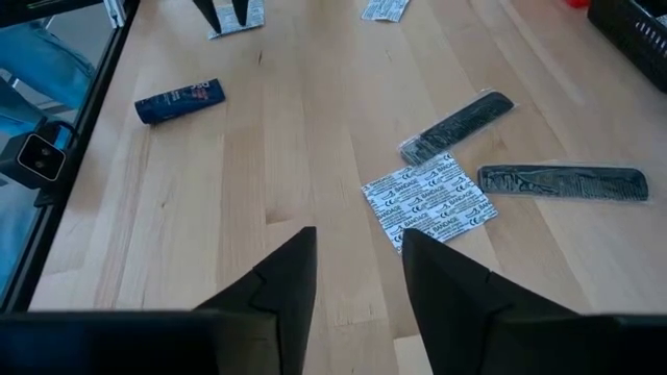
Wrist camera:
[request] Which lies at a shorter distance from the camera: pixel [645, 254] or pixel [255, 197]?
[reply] Pixel [645, 254].
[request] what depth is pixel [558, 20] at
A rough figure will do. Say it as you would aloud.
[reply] Forty centimetres.
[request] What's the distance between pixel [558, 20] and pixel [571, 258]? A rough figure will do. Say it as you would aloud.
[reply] Thirty centimetres.
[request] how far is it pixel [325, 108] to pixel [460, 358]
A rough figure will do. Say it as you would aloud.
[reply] Thirty-four centimetres.
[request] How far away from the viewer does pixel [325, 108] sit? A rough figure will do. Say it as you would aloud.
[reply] Thirty-eight centimetres.
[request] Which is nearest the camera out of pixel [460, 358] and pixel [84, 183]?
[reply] Pixel [460, 358].
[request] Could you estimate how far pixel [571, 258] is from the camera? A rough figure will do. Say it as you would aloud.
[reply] Twenty-five centimetres.
